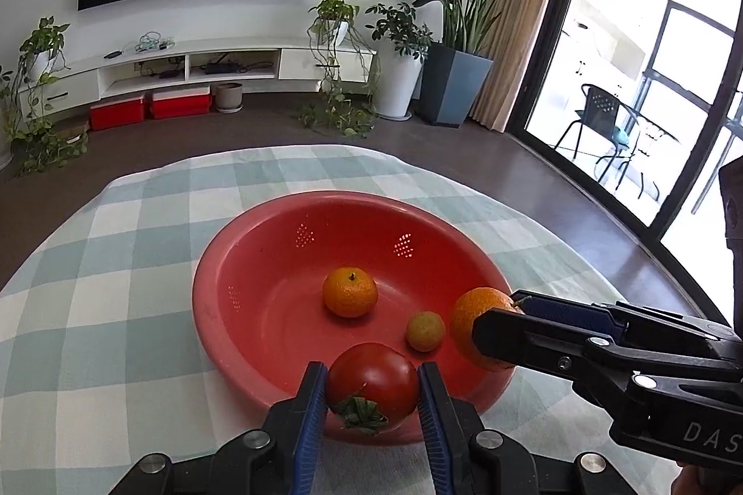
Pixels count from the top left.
I want to know how far the red tomato at (371, 385) is from the green-and-white checked cloth at (84, 372). Answer in cm. Reply in plain English. Just about 19.7 cm.
Is the red tomato at (371, 385) nearer to the camera than the red bowl at (264, 321), or the other way round? Reply in plain English. The red tomato is closer.
width of the tangerine at (349, 290) (cm)? Reply in plain English. 3.8 cm or so.
Find the distance between the red bowl at (264, 321) and the tangerine at (349, 290). Answer in cm. Reply in plain English. They're about 6.1 cm apart.
What's the camera's distance to the tangerine at (349, 290) (cm)? Reply in plain English. Looks like 23.3 cm.
